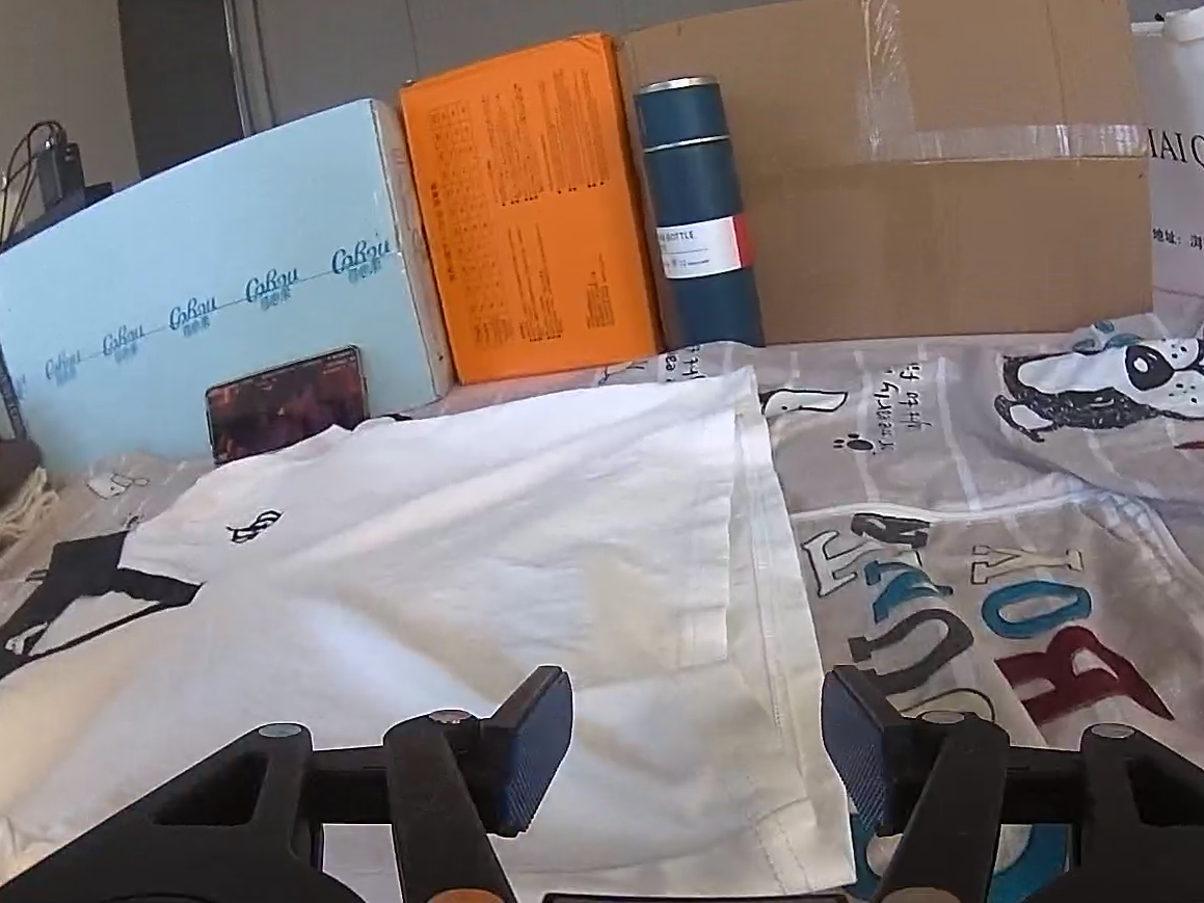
<question>will need to grip the dark blue bottle located at [702, 239], how wide is it
Answer in inches.</question>
<answer>2.4 in</answer>
<question>Find the distance between the cardboard box located at [944, 155] and the orange box located at [523, 168]. Answer in inches.</question>
<answer>13.4 in</answer>
